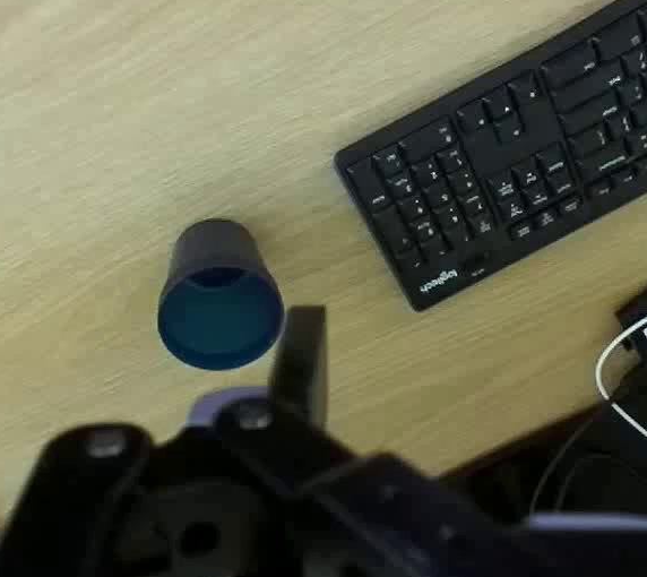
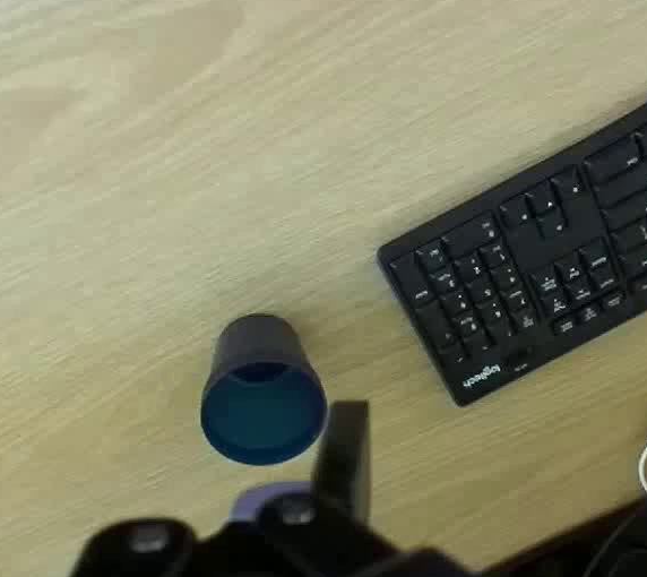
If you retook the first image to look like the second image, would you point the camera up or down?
Up
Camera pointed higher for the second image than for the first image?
Yes
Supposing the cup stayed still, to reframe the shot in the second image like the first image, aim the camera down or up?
Down
